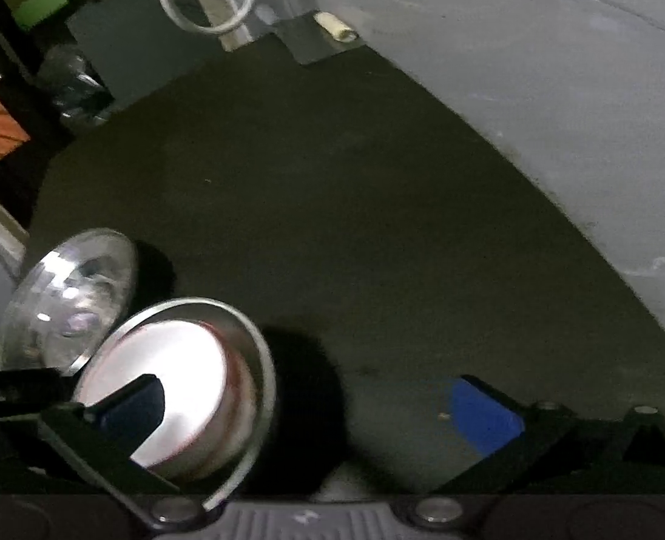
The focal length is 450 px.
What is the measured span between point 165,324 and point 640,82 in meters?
0.255

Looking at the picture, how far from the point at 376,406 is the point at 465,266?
0.328 ft

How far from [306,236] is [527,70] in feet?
0.618

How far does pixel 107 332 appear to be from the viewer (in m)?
0.280

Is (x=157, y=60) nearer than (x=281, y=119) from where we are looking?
No

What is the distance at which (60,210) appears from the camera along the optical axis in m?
0.491

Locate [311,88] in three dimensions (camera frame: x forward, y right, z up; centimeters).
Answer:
(45.4, -2.1, 19.4)

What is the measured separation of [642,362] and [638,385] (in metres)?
0.014

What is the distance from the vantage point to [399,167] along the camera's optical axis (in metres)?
0.336

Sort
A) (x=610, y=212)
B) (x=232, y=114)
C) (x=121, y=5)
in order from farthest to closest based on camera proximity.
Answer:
(x=121, y=5) > (x=232, y=114) > (x=610, y=212)

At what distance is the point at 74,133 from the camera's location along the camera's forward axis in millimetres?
1560

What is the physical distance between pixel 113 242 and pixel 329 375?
22.1 centimetres

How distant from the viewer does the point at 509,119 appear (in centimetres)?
28.4

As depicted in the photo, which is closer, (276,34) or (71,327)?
(71,327)

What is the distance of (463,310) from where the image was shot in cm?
24.8

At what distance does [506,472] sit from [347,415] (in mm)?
170

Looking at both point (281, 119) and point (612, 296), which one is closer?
point (612, 296)

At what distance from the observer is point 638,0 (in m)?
0.122

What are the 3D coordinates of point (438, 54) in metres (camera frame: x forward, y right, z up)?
(0.333, 0.089, 0.176)

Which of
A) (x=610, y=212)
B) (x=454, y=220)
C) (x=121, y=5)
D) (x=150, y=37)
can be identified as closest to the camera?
(x=610, y=212)

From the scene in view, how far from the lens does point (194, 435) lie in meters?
0.173

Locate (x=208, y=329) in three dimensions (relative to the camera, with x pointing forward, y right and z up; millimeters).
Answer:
(214, -61, -29)

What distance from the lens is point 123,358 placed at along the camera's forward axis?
21.6 cm
